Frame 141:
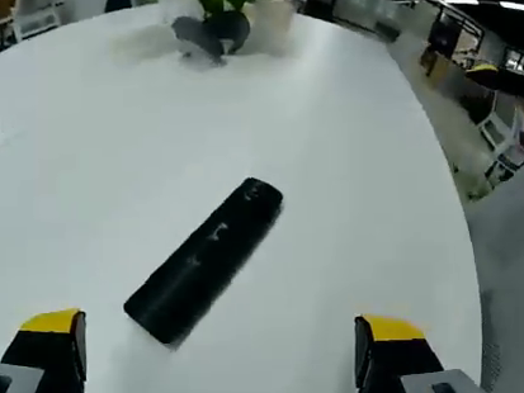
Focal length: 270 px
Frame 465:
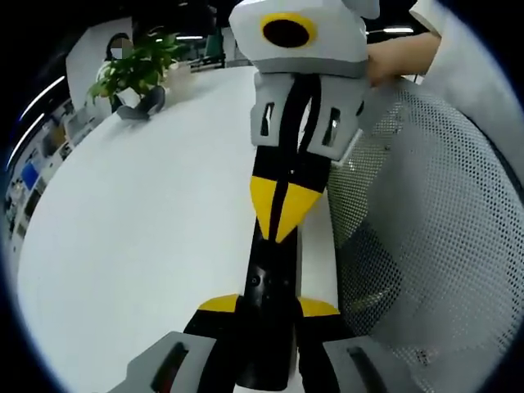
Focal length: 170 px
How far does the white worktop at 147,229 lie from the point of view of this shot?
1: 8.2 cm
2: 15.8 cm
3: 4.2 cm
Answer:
2
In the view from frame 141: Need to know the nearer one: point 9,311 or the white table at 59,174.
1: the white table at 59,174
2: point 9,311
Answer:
2
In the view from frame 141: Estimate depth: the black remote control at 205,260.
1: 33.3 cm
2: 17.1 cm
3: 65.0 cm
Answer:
2
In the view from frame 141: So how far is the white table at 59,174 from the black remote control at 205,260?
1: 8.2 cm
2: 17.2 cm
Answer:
2
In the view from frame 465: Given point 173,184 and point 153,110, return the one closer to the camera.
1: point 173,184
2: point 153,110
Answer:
1
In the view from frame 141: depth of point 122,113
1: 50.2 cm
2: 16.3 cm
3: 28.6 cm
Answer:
3
